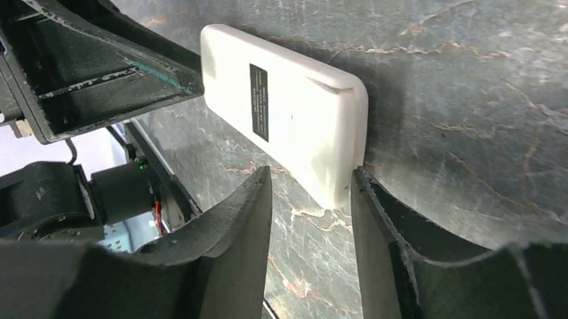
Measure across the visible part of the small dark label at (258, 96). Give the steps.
True size ≈ 3.5 cm
Endpoints: (258, 66), (260, 136)
Size in the image = sqrt((260 - 258)^2 + (136 - 66)^2) = 70 px
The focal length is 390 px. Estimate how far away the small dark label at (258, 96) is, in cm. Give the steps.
Distance = focal length * true size / size in the image = 390 * 3.5 / 70 = 19.5 cm
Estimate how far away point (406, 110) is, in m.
0.141
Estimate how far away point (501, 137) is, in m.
0.115
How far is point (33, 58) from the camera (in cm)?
19.4
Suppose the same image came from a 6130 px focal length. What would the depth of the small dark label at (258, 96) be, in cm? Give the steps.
Distance = focal length * true size / size in the image = 6130 * 3.5 / 70 = 306.5 cm
